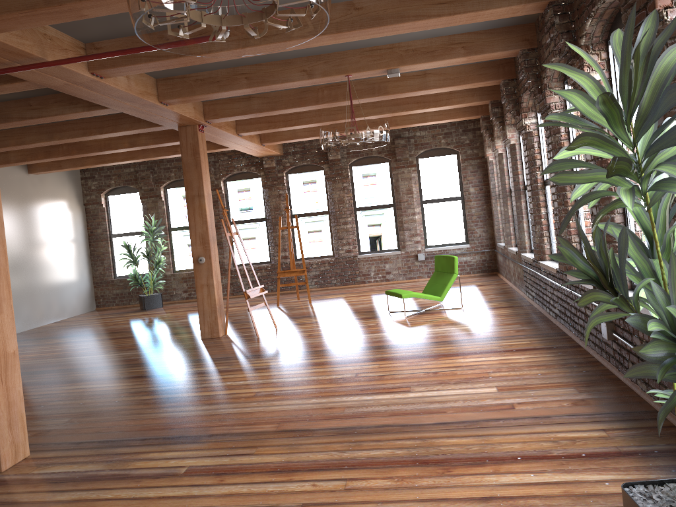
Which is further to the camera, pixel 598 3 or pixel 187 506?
pixel 598 3

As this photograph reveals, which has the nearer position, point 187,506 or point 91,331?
point 187,506

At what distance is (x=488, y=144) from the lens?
472 inches

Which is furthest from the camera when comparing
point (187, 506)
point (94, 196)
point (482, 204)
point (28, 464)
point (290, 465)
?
point (94, 196)

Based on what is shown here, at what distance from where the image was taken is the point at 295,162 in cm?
1308

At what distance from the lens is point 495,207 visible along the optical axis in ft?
39.6

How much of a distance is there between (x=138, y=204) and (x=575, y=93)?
13.1 m

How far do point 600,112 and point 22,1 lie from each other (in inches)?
149

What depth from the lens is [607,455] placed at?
3.33 metres

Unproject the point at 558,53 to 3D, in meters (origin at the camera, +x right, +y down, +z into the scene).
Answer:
(1.92, -1.51, 5.11)

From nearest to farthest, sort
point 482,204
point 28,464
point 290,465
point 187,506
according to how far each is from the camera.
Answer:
point 187,506 → point 290,465 → point 28,464 → point 482,204

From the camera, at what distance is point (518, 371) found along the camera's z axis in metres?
5.15

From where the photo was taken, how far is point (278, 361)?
6.54m

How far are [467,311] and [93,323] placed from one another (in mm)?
7391

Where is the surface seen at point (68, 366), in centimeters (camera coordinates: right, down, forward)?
(-345, 180, 749)

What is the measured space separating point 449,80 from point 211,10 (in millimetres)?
5614

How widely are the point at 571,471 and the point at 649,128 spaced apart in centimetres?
212

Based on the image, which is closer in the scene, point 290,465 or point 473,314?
point 290,465

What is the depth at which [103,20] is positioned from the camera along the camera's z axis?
4957mm

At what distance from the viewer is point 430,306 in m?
9.18

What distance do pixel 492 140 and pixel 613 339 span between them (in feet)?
21.0

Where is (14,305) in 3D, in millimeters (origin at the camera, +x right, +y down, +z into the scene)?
(-6198, 1525, 11217)

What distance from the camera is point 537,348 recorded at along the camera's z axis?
5.91m
